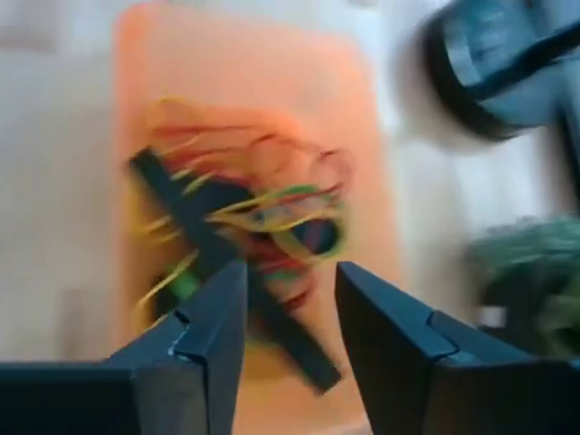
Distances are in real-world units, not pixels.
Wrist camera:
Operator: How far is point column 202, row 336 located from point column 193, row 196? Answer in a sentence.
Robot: The Euclidean distance from point column 202, row 336 to point column 193, row 196 measures 13.8 centimeters.
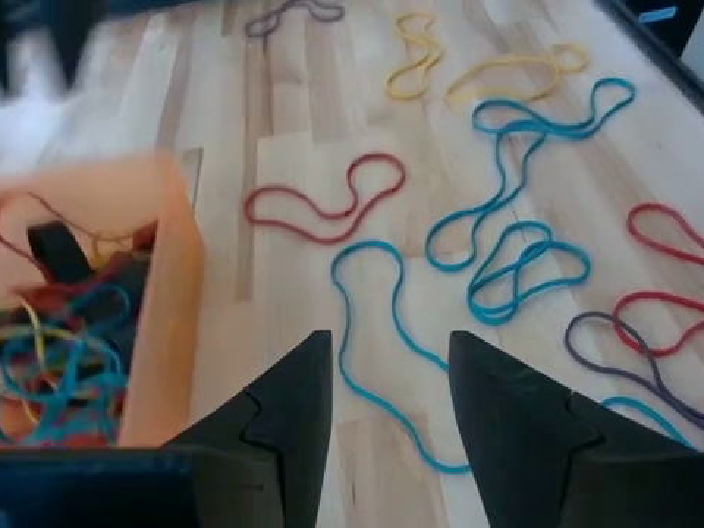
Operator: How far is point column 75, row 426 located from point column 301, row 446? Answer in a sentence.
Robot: The Euclidean distance from point column 75, row 426 to point column 301, row 446 measures 20.3 centimeters.
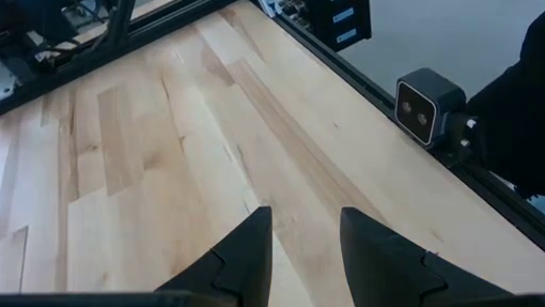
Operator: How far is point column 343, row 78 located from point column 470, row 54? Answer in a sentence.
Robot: The Euclidean distance from point column 343, row 78 to point column 470, row 54 measures 140.7 centimeters.
